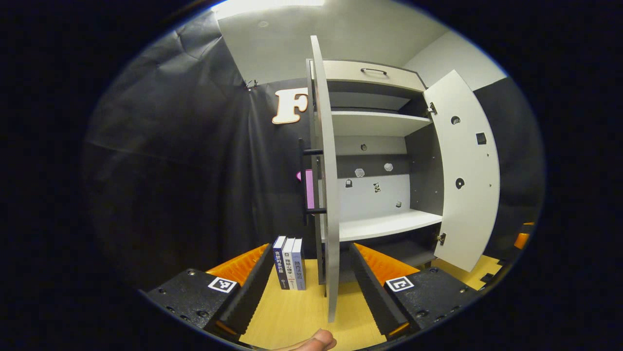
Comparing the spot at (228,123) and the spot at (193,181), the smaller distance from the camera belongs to the spot at (193,181).
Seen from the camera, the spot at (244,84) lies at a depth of 818 millimeters.
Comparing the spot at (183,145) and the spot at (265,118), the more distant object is the spot at (265,118).
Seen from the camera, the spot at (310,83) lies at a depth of 396 millimeters.
